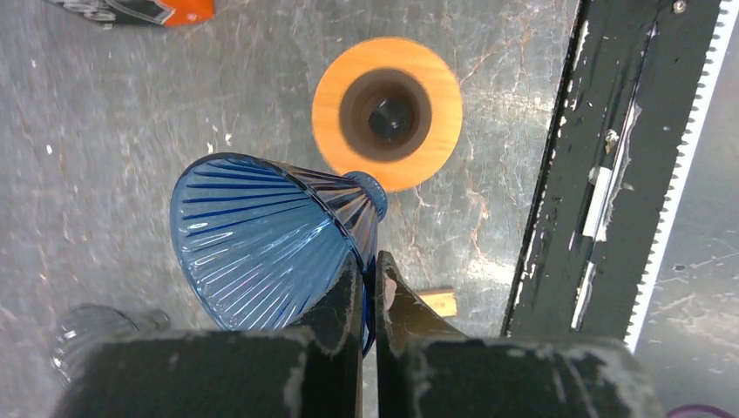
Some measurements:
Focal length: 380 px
the point at (40,392) depth value: 48.3 cm.
the point at (614,165) to the point at (490,291) dist: 17.5 cm.
the point at (344,158) depth: 25.4 cm.
the point at (77,44) z-depth: 42.2 cm.
